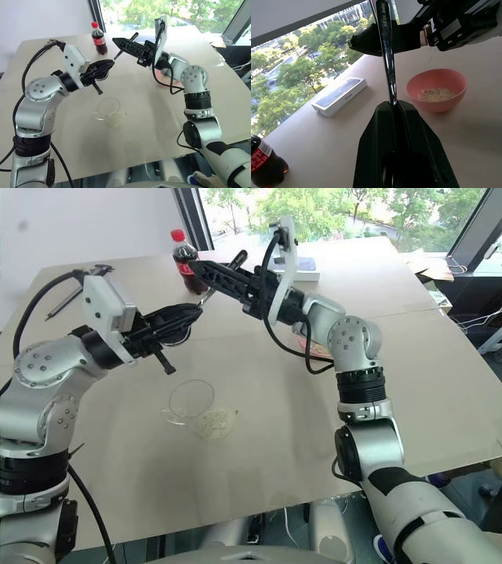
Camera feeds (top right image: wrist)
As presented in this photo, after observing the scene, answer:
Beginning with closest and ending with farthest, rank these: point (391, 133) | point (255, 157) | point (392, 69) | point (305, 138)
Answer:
point (391, 133)
point (392, 69)
point (255, 157)
point (305, 138)

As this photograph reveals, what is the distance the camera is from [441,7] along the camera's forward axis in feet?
0.406

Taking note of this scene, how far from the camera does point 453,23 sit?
0.116m

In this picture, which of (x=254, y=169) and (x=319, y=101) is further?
(x=319, y=101)

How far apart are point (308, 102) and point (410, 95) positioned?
0.362 metres

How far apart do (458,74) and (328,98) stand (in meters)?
0.355

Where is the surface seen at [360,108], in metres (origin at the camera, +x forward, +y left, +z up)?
(0.418, 0.048, -0.040)

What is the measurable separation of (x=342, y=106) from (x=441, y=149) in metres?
0.408

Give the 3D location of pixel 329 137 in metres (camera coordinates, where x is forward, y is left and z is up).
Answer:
(0.364, 0.116, -0.104)

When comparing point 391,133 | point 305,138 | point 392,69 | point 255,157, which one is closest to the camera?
point 391,133

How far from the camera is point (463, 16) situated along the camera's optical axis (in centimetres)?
10.8

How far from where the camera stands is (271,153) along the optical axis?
29.5 centimetres

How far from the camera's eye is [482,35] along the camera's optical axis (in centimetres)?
12.7

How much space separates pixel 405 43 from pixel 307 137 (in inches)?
13.64

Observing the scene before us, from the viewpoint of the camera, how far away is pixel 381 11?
110 mm

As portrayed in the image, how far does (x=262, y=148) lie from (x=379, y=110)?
31.1cm

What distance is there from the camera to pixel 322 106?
44.2 cm

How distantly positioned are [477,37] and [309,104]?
0.503 m

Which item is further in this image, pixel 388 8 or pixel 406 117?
pixel 388 8

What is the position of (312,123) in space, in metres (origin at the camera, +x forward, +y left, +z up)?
(0.426, 0.180, -0.083)

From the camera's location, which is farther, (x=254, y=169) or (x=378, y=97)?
(x=378, y=97)

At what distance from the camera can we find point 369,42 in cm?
13.2

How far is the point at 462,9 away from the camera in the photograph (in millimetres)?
108
